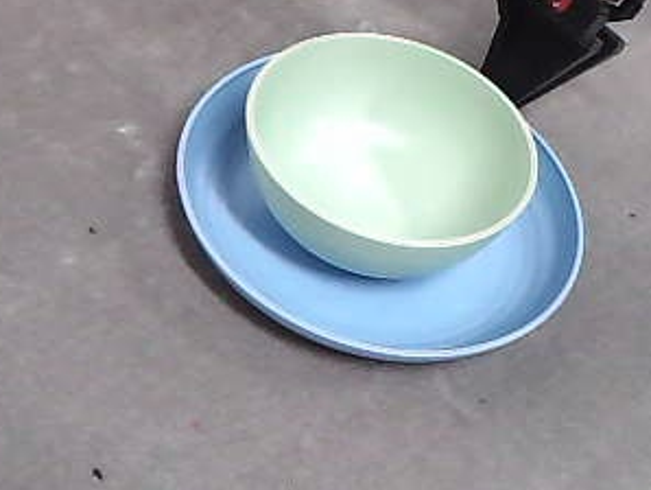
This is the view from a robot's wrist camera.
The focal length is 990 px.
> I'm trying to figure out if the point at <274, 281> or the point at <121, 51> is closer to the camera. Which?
The point at <274, 281>
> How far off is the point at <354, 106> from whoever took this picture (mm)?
Approx. 521 mm
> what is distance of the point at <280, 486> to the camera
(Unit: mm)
Approx. 390 mm
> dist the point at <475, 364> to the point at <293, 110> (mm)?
Approx. 153 mm
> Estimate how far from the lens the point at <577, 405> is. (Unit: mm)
Approx. 447 mm
